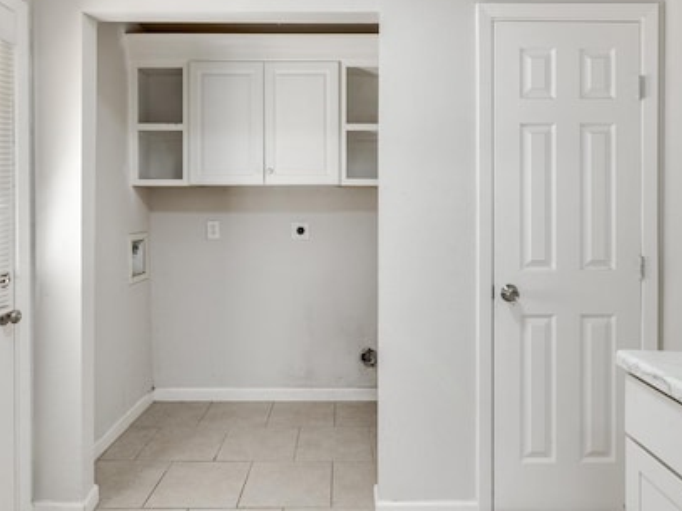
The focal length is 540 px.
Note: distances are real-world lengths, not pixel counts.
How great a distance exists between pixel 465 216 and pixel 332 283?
1563mm

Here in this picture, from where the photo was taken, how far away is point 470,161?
2251 millimetres

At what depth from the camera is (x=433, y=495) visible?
2357mm

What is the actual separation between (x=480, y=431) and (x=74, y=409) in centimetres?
170

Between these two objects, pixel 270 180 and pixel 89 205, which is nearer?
pixel 89 205

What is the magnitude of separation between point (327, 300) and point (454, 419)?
4.97ft

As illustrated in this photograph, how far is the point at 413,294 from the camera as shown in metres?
2.30

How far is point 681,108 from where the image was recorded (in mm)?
2119

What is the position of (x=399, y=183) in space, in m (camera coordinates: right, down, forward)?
(0.25, -0.31, 2.26)

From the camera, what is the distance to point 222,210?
362 centimetres

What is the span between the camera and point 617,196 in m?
2.26

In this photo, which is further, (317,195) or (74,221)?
(317,195)

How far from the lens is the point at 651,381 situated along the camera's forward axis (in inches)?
45.8

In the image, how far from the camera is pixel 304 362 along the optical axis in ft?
12.2

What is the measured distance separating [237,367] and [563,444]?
2136 millimetres

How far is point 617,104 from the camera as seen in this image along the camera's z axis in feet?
7.28

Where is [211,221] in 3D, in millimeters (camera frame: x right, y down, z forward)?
(-865, -232, 3624)

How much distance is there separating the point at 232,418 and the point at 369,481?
1119 millimetres

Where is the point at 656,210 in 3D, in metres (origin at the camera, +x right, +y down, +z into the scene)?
(1.33, -0.19, 2.26)

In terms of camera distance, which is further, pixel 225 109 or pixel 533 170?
pixel 225 109

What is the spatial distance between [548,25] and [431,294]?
1227 mm
